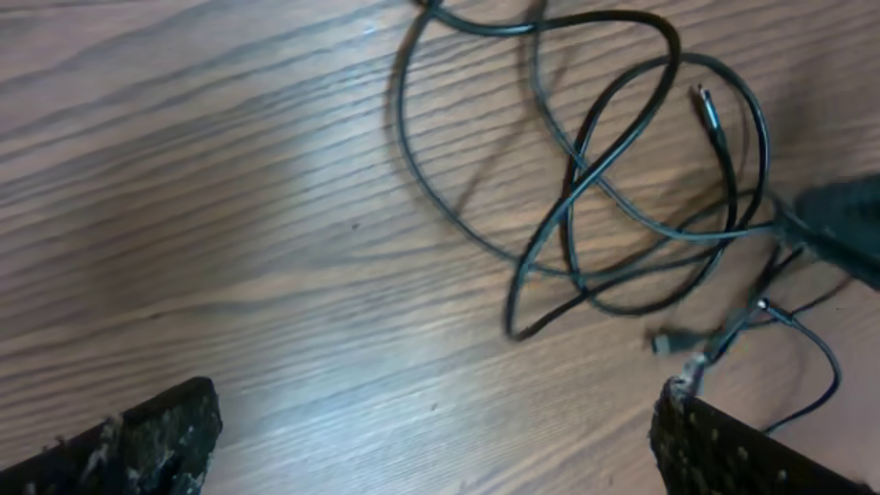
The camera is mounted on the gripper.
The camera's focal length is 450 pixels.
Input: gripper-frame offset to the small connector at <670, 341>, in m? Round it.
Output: 0.16 right / 0.12 down / 0.18 forward
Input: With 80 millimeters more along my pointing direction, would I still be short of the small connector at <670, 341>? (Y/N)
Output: Y
